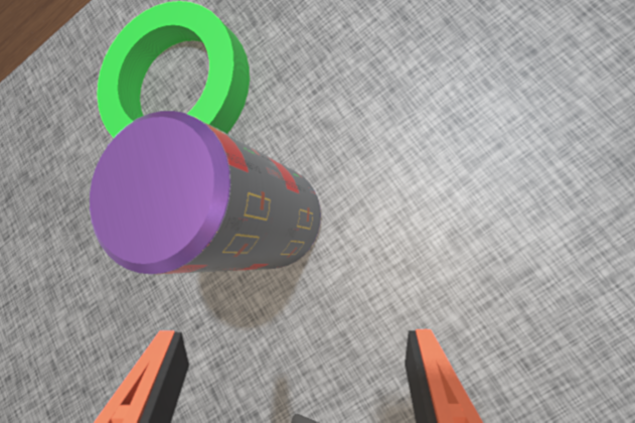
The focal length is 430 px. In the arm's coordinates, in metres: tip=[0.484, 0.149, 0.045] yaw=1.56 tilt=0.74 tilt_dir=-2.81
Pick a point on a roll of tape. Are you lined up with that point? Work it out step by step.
Roll of tape: at (158, 38)
Where the gripper would land if lowered straight down: (372, 306)
Error right in the image ≈ -0.154 m
Error up in the image ≈ 0.190 m
Image right, in the arm's axes = (cos(yaw), sin(yaw)) = (cos(1.56), sin(1.56)) = (0.011, 1.000)
Image up, in the arm's axes = (-sin(yaw), cos(yaw)) = (-1.000, 0.011)
Move = error right × image right + error up × image up = -0.154 × (0.011, 1.000) + 0.190 × (-1.000, 0.011) = (-0.192, -0.152) m
Target = tip + move = (0.484, 0.149) + (-0.192, -0.152) = (0.292, -0.003) m
Distance to move = √((-0.192)² + (-0.152)²) = 0.245 m
Lined up (within 0.02 m)? 0.245 ≥ 0.02, so no
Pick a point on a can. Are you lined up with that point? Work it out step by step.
Can: at (197, 200)
Where the gripper would land if lowered straight down: (372, 306)
Error right in the image ≈ -0.041 m
Error up in the image ≈ 0.050 m
Image right, in the arm's axes = (cos(yaw), sin(yaw)) = (cos(1.56), sin(1.56)) = (0.011, 1.000)
Image up, in the arm's axes = (-sin(yaw), cos(yaw)) = (-1.000, 0.011)
Move = error right × image right + error up × image up = -0.041 × (0.011, 1.000) + 0.050 × (-1.000, 0.011) = (-0.050, -0.040) m
Target = tip + move = (0.484, 0.149) + (-0.050, -0.040) = (0.434, 0.109) m
Distance to move = √((-0.050)² + (-0.040)²) = 0.064 m
Lined up (within 0.02 m)? 0.064 ≥ 0.02, so no
